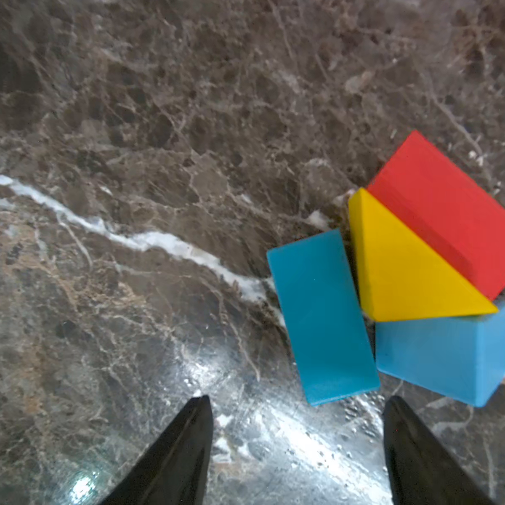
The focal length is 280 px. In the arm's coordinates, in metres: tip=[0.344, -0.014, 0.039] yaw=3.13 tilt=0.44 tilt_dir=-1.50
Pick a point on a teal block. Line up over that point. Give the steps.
Teal block: at (310, 269)
Spot straight below the gripper: (297, 372)
Gap right in the image: about 0.005 m
Gap up in the image: about 0.044 m
Image right, in the arm's axes = (cos(yaw), sin(yaw)) = (cos(3.13), sin(3.13)) = (-1.000, 0.012)
Image up, in the arm's axes = (-sin(yaw), cos(yaw)) = (-0.012, -1.000)
Move = gap right * image right + gap up * image up = 0.005 * (-1.000, 0.012) + 0.044 * (-0.012, -1.000) = (-0.006, -0.044) m
New position = tip + move = (0.344, -0.014) + (-0.006, -0.044) = (0.338, -0.058) m
Length of the move = sqrt((-0.006)^2 + (-0.044)^2) = 0.044 m
Lined up before moving (within 0.02 m)? 0.044 >= 0.02, so no
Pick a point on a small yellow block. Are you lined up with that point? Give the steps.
Small yellow block: at (411, 286)
Spot straight below the gripper: (297, 372)
Gap right in the image: about 0.039 m
Gap up in the image: about 0.039 m
Image right, in the arm's axes = (cos(yaw), sin(yaw)) = (cos(3.13), sin(3.13)) = (-1.000, 0.012)
Image up, in the arm's axes = (-sin(yaw), cos(yaw)) = (-0.012, -1.000)
Move = gap right * image right + gap up * image up = 0.039 * (-1.000, 0.012) + 0.039 * (-0.012, -1.000) = (-0.039, -0.039) m
New position = tip + move = (0.344, -0.014) + (-0.039, -0.039) = (0.305, -0.053) m
Length of the move = sqrt((-0.039)^2 + (-0.039)^2) = 0.055 m
Lined up (within 0.02 m)? 0.055 >= 0.02, so no
